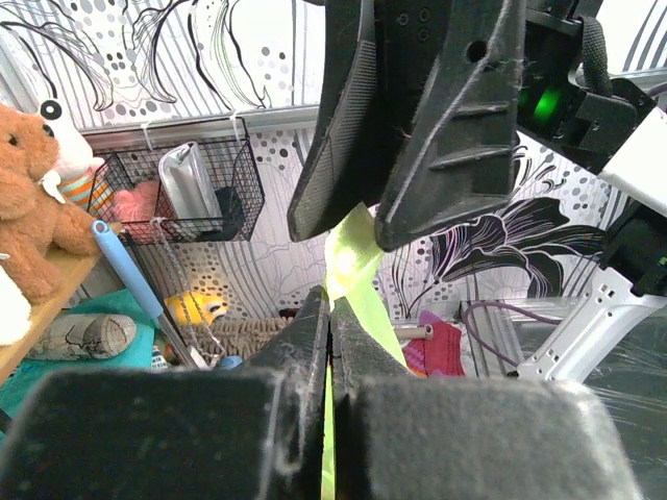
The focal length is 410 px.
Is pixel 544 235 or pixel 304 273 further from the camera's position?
pixel 304 273

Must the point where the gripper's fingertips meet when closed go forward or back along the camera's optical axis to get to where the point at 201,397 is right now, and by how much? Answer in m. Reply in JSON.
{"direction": "back", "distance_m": 0.116}

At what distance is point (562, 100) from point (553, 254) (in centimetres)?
68.3

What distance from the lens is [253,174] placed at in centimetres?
71.6

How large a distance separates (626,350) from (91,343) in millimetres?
892

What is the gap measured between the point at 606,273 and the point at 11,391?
72.1 cm

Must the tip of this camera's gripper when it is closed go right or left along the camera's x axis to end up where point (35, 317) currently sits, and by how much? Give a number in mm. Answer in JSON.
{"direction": "left", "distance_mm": 325}

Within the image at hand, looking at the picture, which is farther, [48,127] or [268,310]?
[268,310]

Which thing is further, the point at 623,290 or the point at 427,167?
the point at 623,290

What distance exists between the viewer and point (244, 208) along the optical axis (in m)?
0.681

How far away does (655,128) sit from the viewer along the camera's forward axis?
0.288 meters

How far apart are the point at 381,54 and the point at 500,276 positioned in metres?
0.769

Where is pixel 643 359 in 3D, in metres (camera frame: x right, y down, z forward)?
(0.566, 0.188, 0.728)

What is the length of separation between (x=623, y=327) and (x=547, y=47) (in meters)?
0.402

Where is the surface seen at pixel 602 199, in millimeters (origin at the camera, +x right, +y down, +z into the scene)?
(483, -102, 717)

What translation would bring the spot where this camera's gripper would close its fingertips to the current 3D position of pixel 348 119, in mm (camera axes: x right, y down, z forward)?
(8, -72, 16)

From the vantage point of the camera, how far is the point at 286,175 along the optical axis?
74.2 centimetres

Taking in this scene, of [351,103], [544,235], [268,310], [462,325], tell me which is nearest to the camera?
[351,103]

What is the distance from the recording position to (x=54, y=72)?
65.0cm

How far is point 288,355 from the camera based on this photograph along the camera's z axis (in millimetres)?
86

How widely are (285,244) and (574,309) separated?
1.758 feet

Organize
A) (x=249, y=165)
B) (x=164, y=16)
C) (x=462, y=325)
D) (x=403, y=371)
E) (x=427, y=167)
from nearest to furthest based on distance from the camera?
(x=403, y=371), (x=427, y=167), (x=164, y=16), (x=249, y=165), (x=462, y=325)

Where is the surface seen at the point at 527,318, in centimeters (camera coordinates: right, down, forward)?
(40.8, 12.9, 84.4)

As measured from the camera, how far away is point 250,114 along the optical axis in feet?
2.147

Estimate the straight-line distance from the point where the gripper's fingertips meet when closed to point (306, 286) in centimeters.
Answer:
77.2

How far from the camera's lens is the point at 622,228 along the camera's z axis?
16.43 inches

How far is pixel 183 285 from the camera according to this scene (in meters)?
0.929
